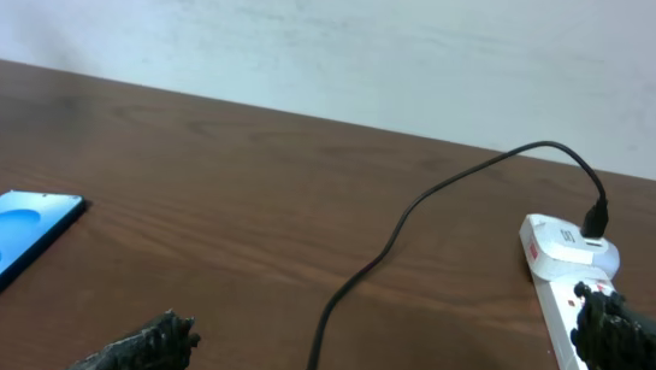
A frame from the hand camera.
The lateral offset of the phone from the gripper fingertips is 11.8 inches to the left.
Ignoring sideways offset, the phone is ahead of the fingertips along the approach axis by 8.9 inches.
